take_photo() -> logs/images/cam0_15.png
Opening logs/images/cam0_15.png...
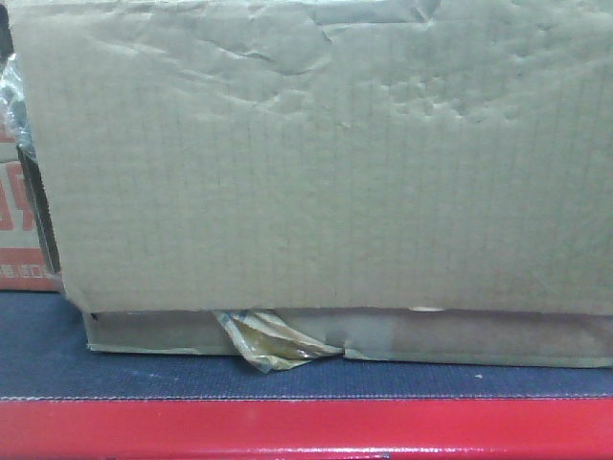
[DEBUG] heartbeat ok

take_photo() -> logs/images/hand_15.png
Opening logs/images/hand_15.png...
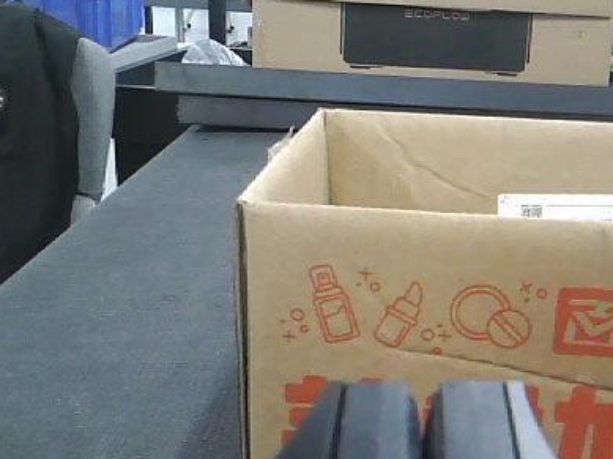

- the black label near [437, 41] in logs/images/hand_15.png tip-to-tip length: 25 centimetres
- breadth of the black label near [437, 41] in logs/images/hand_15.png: 7 centimetres
